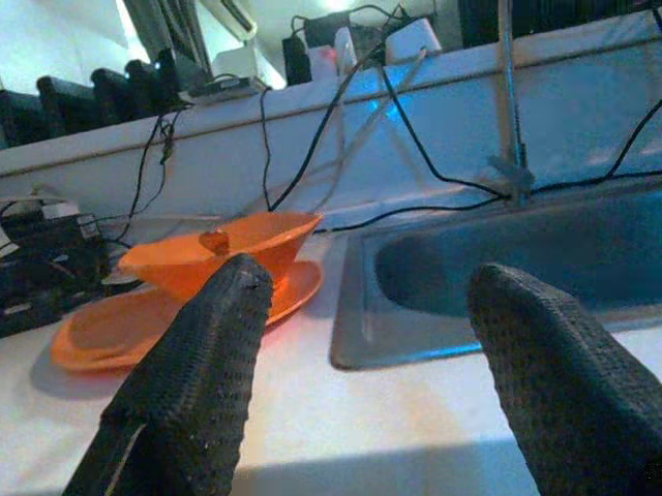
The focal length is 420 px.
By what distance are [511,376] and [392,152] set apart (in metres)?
0.63

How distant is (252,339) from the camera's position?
90mm

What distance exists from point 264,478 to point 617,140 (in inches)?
28.64

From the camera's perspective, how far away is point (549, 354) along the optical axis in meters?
0.07

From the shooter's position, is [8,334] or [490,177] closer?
[8,334]

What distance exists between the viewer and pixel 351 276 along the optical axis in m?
0.43

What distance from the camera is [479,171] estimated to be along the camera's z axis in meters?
0.67

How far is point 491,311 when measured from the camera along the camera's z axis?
0.09 m

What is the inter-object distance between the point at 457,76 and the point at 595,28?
0.20 metres

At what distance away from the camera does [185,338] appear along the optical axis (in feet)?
0.23

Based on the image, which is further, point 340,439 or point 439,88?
point 439,88

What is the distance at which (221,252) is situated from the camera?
1.129 feet

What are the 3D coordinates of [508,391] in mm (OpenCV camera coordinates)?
(35, 29, 84)

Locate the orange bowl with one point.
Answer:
[223, 251]

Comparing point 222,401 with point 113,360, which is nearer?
point 222,401

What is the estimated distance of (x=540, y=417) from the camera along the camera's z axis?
0.07 meters

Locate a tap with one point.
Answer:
(509, 93)

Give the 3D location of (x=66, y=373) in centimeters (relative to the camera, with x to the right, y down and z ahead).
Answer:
(-20.4, 9.5, 31.5)

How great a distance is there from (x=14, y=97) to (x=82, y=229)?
32.4cm
